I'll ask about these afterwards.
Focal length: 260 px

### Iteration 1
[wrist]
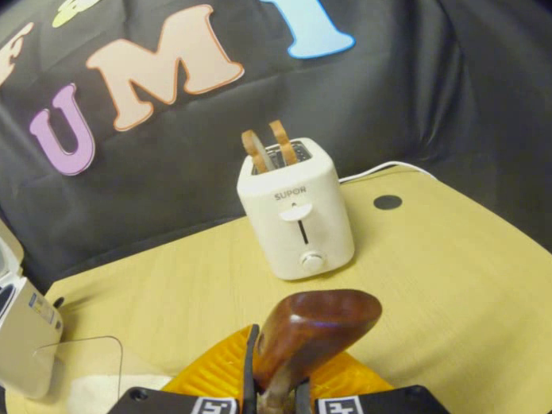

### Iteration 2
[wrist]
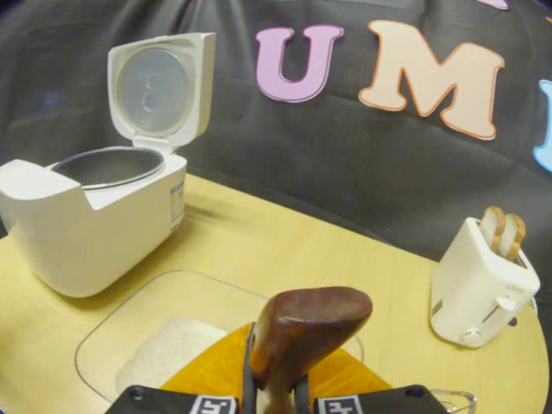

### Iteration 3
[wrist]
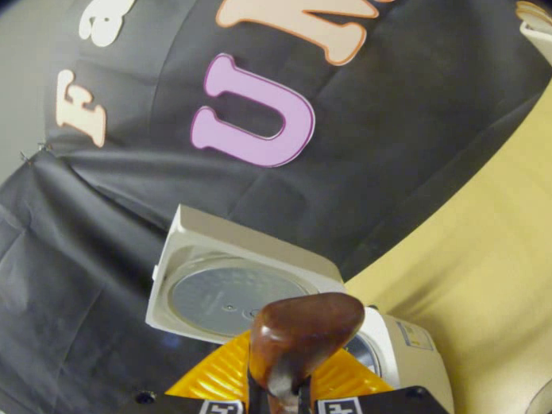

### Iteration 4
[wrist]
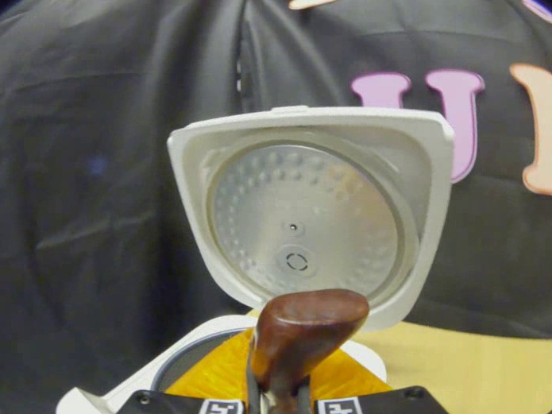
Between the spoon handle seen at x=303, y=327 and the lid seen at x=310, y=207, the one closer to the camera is the spoon handle.
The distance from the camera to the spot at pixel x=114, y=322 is 41.2 cm.
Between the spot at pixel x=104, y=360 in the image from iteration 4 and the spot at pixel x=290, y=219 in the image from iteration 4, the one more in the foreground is the spot at pixel x=290, y=219 in the image from iteration 4.
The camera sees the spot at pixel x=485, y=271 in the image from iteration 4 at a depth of 38.2 cm.
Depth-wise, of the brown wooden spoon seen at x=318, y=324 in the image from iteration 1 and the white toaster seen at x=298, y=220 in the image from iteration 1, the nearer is the brown wooden spoon.
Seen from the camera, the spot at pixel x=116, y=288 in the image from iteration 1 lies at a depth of 43.0 cm.
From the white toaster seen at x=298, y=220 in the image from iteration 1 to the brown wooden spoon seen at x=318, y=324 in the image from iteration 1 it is 20.4 cm.
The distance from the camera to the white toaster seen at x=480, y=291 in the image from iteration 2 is 22.5 cm.
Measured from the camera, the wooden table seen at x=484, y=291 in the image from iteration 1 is 20.2 cm away.
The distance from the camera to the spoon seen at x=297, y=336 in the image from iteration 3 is 6.5 cm.
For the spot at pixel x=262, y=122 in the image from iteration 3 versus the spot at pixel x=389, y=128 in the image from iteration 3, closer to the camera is the spot at pixel x=389, y=128 in the image from iteration 3.
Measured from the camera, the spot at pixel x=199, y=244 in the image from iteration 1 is 49.6 cm away.
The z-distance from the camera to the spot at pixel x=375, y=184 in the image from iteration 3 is 54.9 cm.
